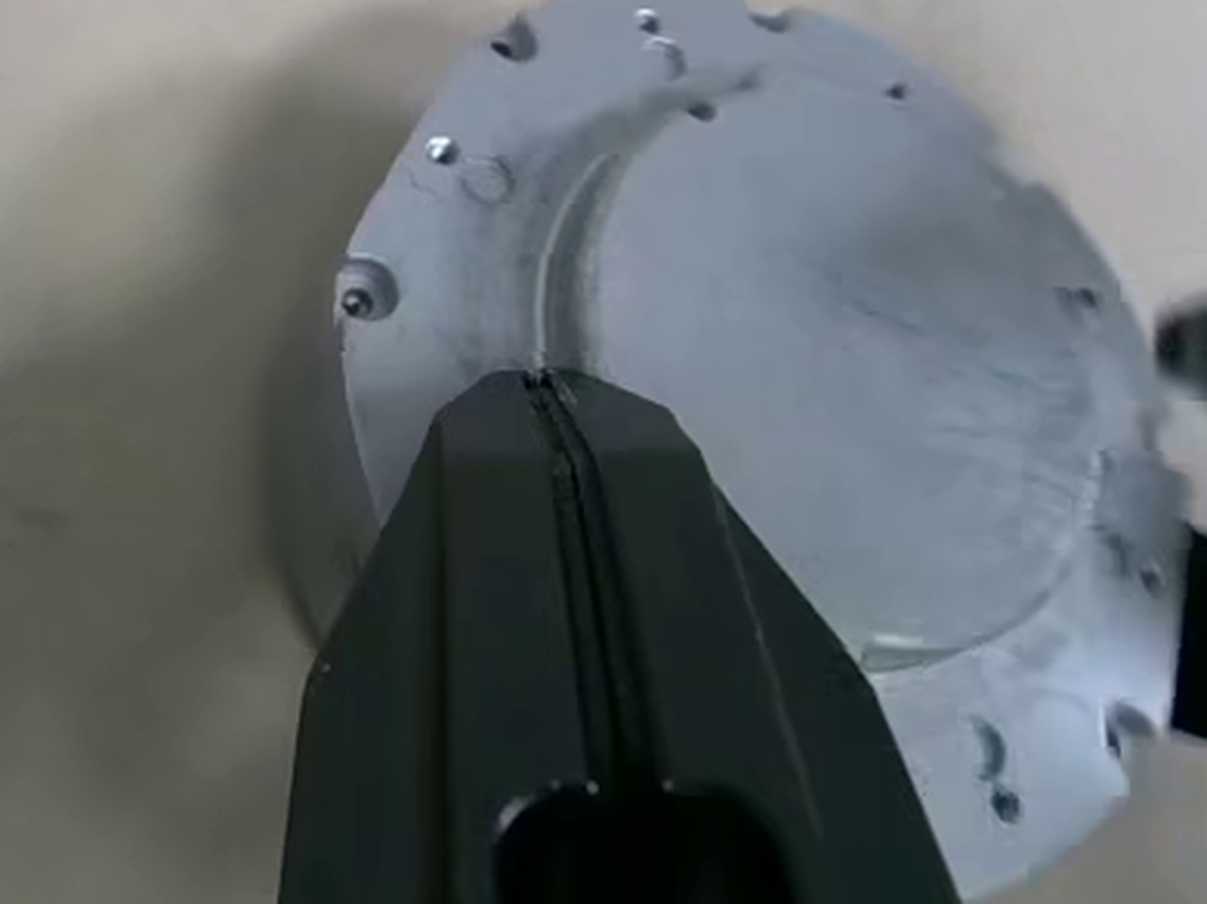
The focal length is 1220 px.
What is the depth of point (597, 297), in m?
0.109
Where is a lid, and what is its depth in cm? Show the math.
Location: (801, 399)
Endpoints: (406, 146), (1174, 624)
Apparent size = √((1174 − 406)² + (624 − 146)²) = 905 px
Physical size ≈ 9.1 cm
Distance = focal length × physical size / apparent size = 1220 × 9.1 / 905 = 12.3 cm
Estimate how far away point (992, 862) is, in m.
0.109
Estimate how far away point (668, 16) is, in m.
0.131
